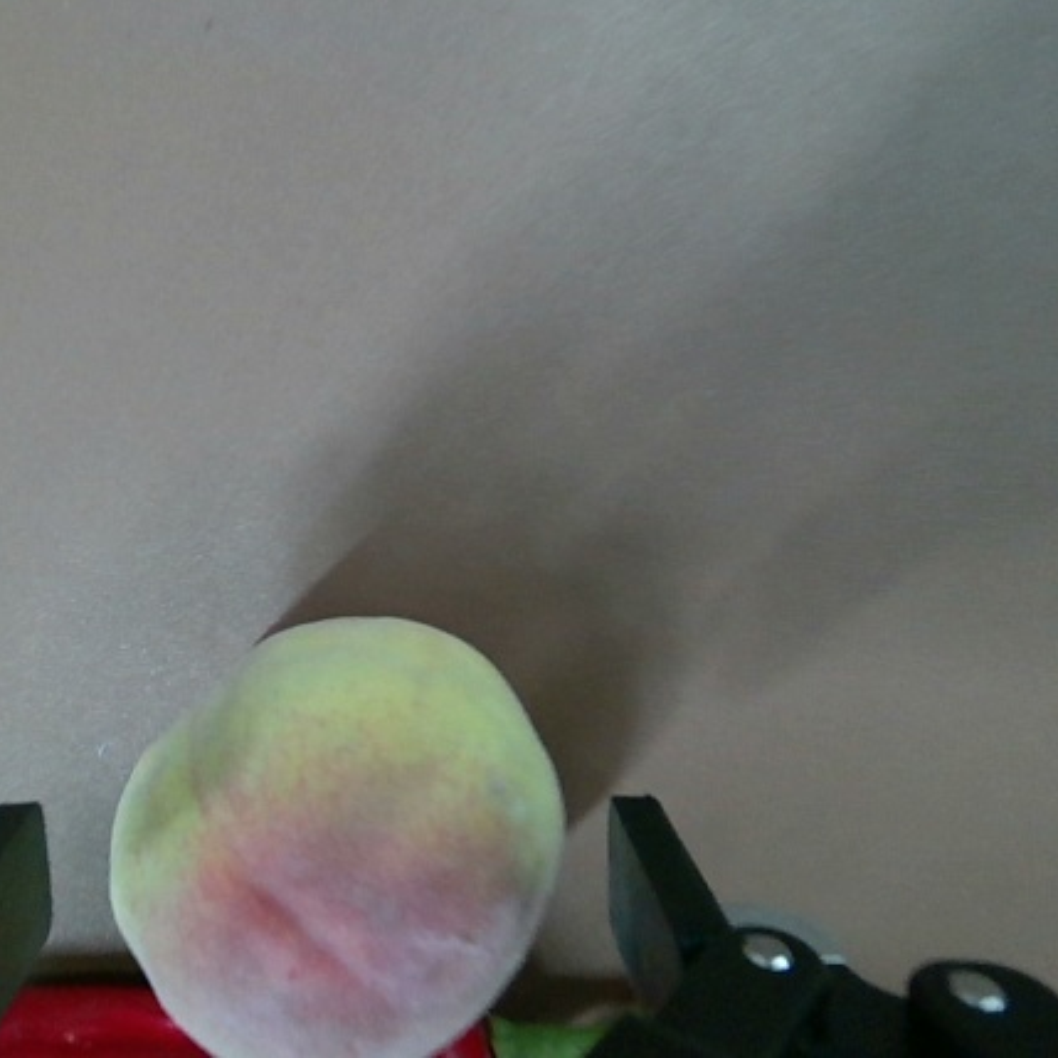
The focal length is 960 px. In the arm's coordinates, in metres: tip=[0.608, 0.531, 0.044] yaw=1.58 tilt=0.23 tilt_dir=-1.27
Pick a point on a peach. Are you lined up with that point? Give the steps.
Peach: at (334, 839)
Spot straight below the gripper: (330, 817)
Gap right in the image ≈ 0.004 m
Gap up in the image ≈ 0.003 m
Image right, in the arm's axes = (cos(yaw), sin(yaw)) = (cos(1.58), sin(1.58)) = (-0.009, 1.000)
Image up, in the arm's axes = (-sin(yaw), cos(yaw)) = (-1.000, -0.009)
Move = gap right * image right + gap up * image up = 0.004 * (-0.009, 1.000) + 0.003 * (-1.000, -0.009) = (-0.003, 0.004) m
Goal = tip + move = (0.608, 0.531) + (-0.003, 0.004) = (0.605, 0.535) m
Distance to move = sqrt((-0.003)^2 + 0.004^2) = 0.005 m
Lined up (within 0.02 m)? 0.005 < 0.02, so yes
